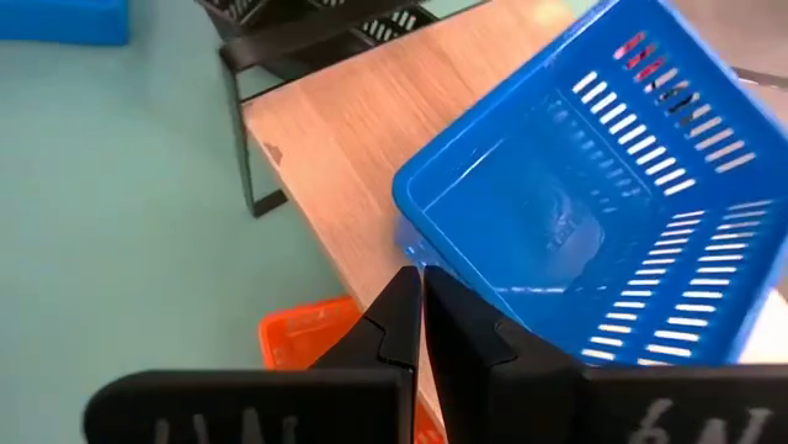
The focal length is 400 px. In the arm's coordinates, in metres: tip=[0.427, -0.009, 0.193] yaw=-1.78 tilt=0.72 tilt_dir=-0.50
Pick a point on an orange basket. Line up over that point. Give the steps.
Orange basket: pixel (297, 350)
Where the gripper would land: (339, 333)
Gap right in the image: about -0.029 m
Gap up in the image: about -0.012 m
Image right, in the arm's axes = (cos(yaw), sin(yaw)) = (cos(-1.78), sin(-1.78)) = (-0.208, -0.978)
Image up, in the arm's axes = (-sin(yaw), cos(yaw)) = (0.978, -0.208)
Move = gap right * image right + gap up * image up = -0.029 * (-0.208, -0.978) + (-0.012) * (0.978, -0.208) = (-0.006, 0.031) m
New position = tip + move = (0.427, -0.009) + (-0.006, 0.031) = (0.421, 0.022) m
Length of the move = sqrt((-0.006)^2 + 0.031^2) = 0.032 m
Lined up to begin with (within 0.02 m)? 0.032 >= 0.02, so no
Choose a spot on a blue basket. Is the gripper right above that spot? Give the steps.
Blue basket: pixel (592, 196)
Where the gripper would land: (339, 333)
Gap right in the image: about 0.116 m
Gap up in the image: about 0.065 m
Image right, in the arm's axes = (cos(yaw), sin(yaw)) = (cos(-1.78), sin(-1.78)) = (-0.208, -0.978)
Image up, in the arm's axes = (-sin(yaw), cos(yaw)) = (0.978, -0.208)
Move = gap right * image right + gap up * image up = 0.116 * (-0.208, -0.978) + 0.065 * (0.978, -0.208) = (0.039, -0.127) m
New position = tip + move = (0.427, -0.009) + (0.039, -0.127) = (0.466, -0.136) m
Length of the move = sqrt(0.039^2 + (-0.127)^2) = 0.133 m
Lined up (within 0.02 m)? 0.133 >= 0.02, so no
